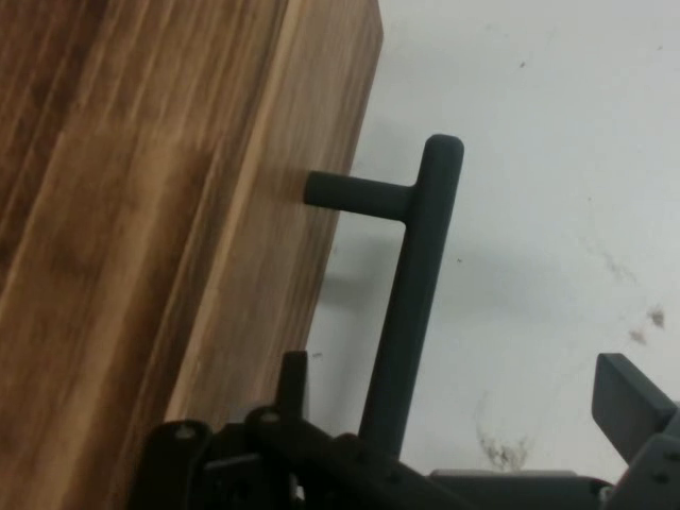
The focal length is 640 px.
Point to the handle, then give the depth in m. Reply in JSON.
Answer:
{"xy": [408, 298], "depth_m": 0.218}

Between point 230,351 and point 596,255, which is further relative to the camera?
point 596,255

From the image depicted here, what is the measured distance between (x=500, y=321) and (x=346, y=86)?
4.78 inches

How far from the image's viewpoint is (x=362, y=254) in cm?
30.1

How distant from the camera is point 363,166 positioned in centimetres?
31.2

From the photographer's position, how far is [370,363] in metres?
0.287

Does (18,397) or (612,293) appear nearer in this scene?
(18,397)

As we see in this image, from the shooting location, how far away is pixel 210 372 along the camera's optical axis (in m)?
0.185

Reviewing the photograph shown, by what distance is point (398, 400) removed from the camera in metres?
0.213

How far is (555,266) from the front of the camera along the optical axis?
11.19 inches

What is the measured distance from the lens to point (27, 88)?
188mm

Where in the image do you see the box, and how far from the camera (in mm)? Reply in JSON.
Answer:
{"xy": [138, 211], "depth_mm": 172}

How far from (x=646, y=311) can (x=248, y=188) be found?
18.4 centimetres

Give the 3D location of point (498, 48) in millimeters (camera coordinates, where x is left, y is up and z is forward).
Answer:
(-77, 101, 315)

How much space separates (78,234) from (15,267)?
1.9cm

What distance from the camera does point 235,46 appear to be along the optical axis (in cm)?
18.1

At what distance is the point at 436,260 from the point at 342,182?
0.152ft

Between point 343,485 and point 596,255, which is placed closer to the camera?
point 343,485

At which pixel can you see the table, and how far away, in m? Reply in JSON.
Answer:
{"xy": [551, 160], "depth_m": 0.297}

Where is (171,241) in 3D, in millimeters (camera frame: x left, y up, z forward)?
(44, 3, 169)
